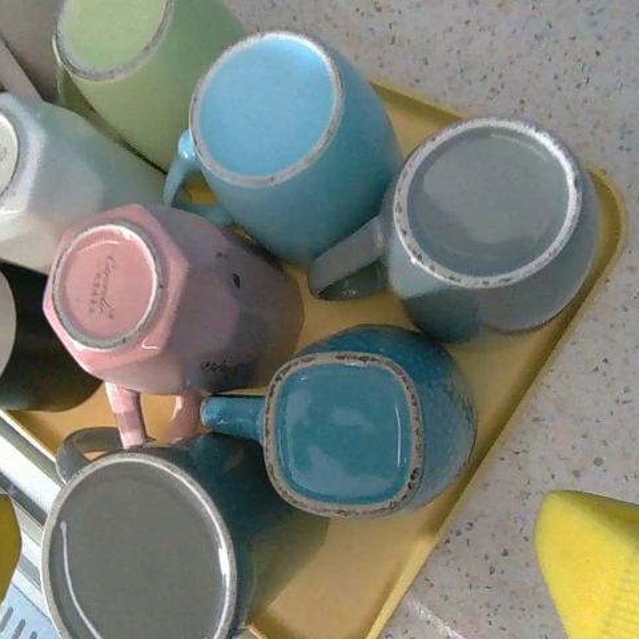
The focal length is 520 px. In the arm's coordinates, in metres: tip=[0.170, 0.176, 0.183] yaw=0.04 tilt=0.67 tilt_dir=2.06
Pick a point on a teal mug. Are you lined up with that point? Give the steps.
Teal mug: at (364, 422)
Spot straight below the gripper: (348, 468)
Offset right in the image ≈ 0.005 m
Offset up in the image ≈ 0.014 m
Image right, in the arm's axes = (cos(yaw), sin(yaw)) = (cos(0.04), sin(0.04)) = (0.999, 0.040)
Image up, in the arm's axes = (-sin(yaw), cos(yaw)) = (-0.040, 0.999)
Move = offset right * image right + offset up * image up = 0.005 * (0.999, 0.040) + 0.014 * (-0.040, 0.999) = (0.004, 0.014) m
Target = tip + move = (0.170, 0.176) + (0.004, 0.014) = (0.174, 0.190) m
Length of the move = sqrt(0.004^2 + 0.014^2) = 0.015 m
Lined up (within 0.02 m)? 0.015 < 0.02, so yes
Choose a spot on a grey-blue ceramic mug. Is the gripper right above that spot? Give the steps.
Grey-blue ceramic mug: at (482, 238)
Spot straight below the gripper: (348, 468)
Offset right in the image ≈ 0.041 m
Offset up in the image ≈ 0.067 m
Image right, in the arm's axes = (cos(yaw), sin(yaw)) = (cos(0.04), sin(0.04)) = (0.999, 0.040)
Image up, in the arm's axes = (-sin(yaw), cos(yaw)) = (-0.040, 0.999)
Move = offset right * image right + offset up * image up = 0.041 * (0.999, 0.040) + 0.067 * (-0.040, 0.999) = (0.038, 0.069) m
Target = tip + move = (0.170, 0.176) + (0.038, 0.069) = (0.208, 0.245) m
Length of the move = sqrt(0.038^2 + 0.069^2) = 0.079 m
Lined up (within 0.02 m)? 0.079 >= 0.02, so no
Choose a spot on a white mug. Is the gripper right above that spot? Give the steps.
White mug: at (27, 169)
Spot straight below the gripper: (348, 468)
Offset right in the image ≈ -0.123 m
Offset up in the image ≈ 0.111 m
Image right, in the arm's axes = (cos(yaw), sin(yaw)) = (cos(0.04), sin(0.04)) = (0.999, 0.040)
Image up, in the arm's axes = (-sin(yaw), cos(yaw)) = (-0.040, 0.999)
Move = offset right * image right + offset up * image up = -0.123 * (0.999, 0.040) + 0.111 * (-0.040, 0.999) = (-0.127, 0.106) m
Target = tip + move = (0.170, 0.176) + (-0.127, 0.106) = (0.043, 0.282) m
Length of the move = sqrt((-0.127)^2 + 0.106^2) = 0.165 m
Lined up (within 0.02 m)? 0.165 >= 0.02, so no
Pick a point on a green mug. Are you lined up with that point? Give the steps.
Green mug: at (136, 56)
Spot straight below the gripper: (348, 468)
Offset right in the image ≈ -0.078 m
Offset up in the image ≈ 0.153 m
Image right, in the arm's axes = (cos(yaw), sin(yaw)) = (cos(0.04), sin(0.04)) = (0.999, 0.040)
Image up, in the arm's axes = (-sin(yaw), cos(yaw)) = (-0.040, 0.999)
Move = offset right * image right + offset up * image up = -0.078 * (0.999, 0.040) + 0.153 * (-0.040, 0.999) = (-0.084, 0.150) m
Target = tip + move = (0.170, 0.176) + (-0.084, 0.150) = (0.086, 0.326) m
Length of the move = sqrt((-0.084)^2 + 0.150^2) = 0.172 m
Lined up (within 0.02 m)? 0.172 >= 0.02, so no
